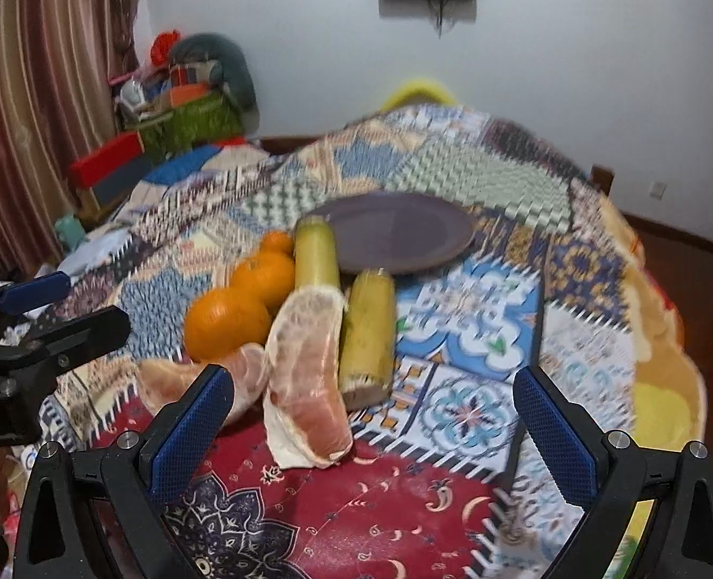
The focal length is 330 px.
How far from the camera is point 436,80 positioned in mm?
1208

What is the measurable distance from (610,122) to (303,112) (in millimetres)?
1494

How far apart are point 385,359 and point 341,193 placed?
0.302m

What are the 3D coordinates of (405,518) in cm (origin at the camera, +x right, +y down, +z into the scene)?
(2.4, 12.1, 14.3)

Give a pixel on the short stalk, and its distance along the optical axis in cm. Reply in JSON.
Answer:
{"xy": [369, 335], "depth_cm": 21.6}

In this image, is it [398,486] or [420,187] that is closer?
[398,486]

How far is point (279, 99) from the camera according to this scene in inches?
58.86

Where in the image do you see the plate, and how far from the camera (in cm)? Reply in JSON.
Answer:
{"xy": [399, 233], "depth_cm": 35.2}

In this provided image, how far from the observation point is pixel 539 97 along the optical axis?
1.086 meters

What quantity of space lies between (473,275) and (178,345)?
0.868 ft

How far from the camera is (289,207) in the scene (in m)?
0.416

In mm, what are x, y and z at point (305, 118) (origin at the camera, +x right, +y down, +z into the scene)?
(-269, -872, 1537)

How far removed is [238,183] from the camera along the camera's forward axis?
46.1 centimetres

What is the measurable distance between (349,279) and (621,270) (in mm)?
294

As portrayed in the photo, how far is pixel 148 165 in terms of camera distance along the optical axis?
990 millimetres

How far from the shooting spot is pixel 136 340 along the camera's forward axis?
244 millimetres

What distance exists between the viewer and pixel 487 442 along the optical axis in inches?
6.86

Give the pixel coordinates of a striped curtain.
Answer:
(34, 99)

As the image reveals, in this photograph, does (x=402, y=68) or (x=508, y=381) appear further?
(x=402, y=68)
